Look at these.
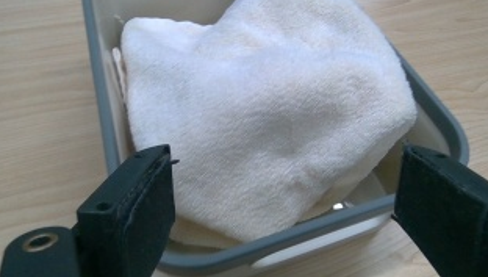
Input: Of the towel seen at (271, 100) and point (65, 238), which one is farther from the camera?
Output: The towel seen at (271, 100)
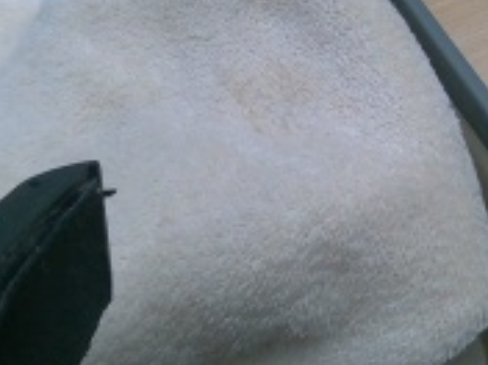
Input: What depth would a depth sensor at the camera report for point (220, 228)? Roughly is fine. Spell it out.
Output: Twelve centimetres
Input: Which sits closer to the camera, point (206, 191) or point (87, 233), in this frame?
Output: Point (87, 233)
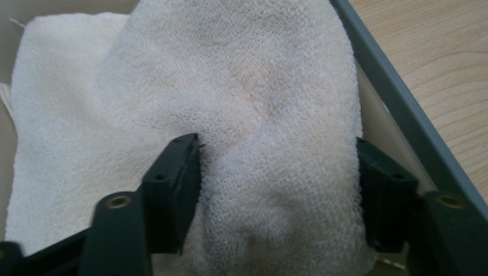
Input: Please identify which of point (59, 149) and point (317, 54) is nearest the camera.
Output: Point (317, 54)
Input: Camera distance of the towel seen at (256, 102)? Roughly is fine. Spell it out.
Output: Nine centimetres
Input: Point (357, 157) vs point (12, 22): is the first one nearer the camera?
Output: Yes
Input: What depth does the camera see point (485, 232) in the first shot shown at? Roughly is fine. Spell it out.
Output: Seven centimetres
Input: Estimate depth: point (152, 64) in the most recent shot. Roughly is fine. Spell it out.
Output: Eleven centimetres
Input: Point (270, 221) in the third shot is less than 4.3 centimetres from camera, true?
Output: No
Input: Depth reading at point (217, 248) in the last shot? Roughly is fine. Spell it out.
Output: Nine centimetres
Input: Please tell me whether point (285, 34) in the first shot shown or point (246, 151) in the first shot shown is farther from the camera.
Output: Point (285, 34) in the first shot shown
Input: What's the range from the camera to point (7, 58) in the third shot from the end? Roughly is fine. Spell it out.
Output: Thirty-three centimetres
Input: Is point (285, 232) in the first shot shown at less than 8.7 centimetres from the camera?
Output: No
